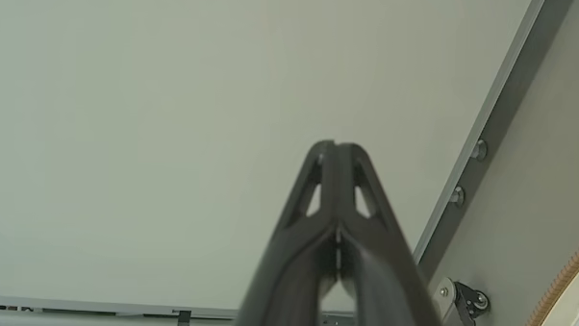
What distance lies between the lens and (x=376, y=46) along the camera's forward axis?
65.0 cm

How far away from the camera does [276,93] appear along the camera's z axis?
68.2 cm

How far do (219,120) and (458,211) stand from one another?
1.610 feet

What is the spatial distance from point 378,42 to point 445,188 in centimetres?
30.7

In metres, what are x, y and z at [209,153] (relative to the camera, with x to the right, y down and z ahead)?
(-0.122, -0.016, 0.733)

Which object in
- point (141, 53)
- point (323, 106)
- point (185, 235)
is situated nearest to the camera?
point (141, 53)

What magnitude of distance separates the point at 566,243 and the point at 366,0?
1.400 feet

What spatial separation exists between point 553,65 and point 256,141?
1.531ft

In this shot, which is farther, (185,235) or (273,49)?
(185,235)

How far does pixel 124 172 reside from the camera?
2.421ft

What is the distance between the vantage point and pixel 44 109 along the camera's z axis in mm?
662

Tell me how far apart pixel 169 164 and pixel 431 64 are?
424mm

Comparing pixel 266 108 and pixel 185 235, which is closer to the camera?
pixel 266 108

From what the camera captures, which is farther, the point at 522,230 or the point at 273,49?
the point at 522,230

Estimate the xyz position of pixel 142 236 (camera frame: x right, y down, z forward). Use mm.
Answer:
(-242, 120, 813)

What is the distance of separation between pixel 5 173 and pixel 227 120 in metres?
0.33

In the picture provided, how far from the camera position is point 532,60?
716 millimetres

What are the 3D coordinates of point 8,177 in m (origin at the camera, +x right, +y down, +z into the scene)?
(-0.413, 0.020, 0.720)

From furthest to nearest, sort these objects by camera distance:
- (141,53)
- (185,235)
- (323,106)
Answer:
(185,235), (323,106), (141,53)

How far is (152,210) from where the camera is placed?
0.78 metres

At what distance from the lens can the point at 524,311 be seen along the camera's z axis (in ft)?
2.27

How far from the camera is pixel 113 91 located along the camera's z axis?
0.66 metres

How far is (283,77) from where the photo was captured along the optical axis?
0.67m
